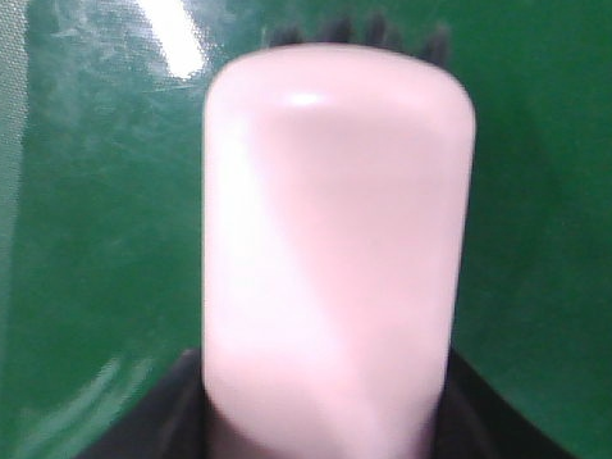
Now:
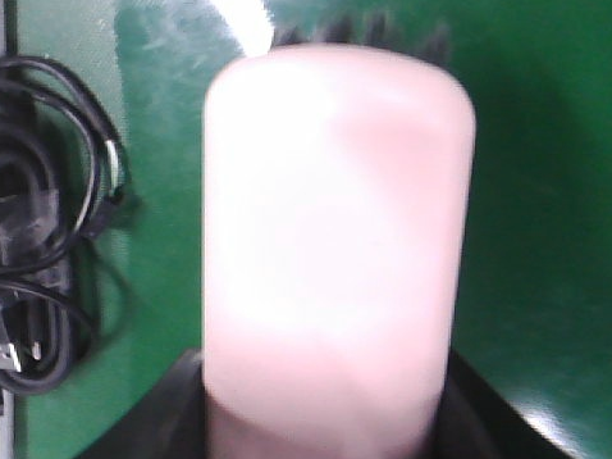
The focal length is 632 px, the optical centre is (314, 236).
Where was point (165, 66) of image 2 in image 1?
[73, 55]
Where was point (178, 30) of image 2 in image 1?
[90, 22]
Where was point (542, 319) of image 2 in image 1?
hidden
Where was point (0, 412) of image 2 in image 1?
out of view
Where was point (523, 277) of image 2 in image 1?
hidden
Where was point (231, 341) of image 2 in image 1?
moved
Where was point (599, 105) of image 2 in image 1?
hidden
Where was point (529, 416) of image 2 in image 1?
hidden
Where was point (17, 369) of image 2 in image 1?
out of view
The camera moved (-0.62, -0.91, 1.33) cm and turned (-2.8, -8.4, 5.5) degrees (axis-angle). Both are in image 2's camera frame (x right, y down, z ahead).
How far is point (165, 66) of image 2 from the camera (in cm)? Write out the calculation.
Match in image 1: (73, 55)
Lens distortion: small
Corrected for the turn = (73, 55) rotated by (2.8, 8.4, -5.5) degrees = (155, 49)
Disparity in y = 49 - 66 = -17 px
Pixels from centre = 49 - 236 = -187 px
Depth = (focal length * move down - pixels from centre * move ahead) / disparity = (632 * (-0.91) - (-187) * 1.33) / (-17) = (-575.12 - (-248.71)) / (-17) = -326.41 / (-17) = 19.2 cm
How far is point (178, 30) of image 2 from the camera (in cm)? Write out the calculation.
Match in image 1: (90, 22)
Lens distortion: small
Corrected for the turn = (90, 22) rotated by (2.8, 8.4, -5.5) degrees = (167, 15)
Disparity in y = 15 - 30 = -15 px
Pixels from centre = 15 - 236 = -221 px
Depth = (focal length * move down - pixels from centre * move ahead) / disparity = (632 * (-0.91) - (-221) * 1.33) / (-15) = (-575.12 - (-293.93)) / (-15) = -281.19 / (-15) = 18.7 cm
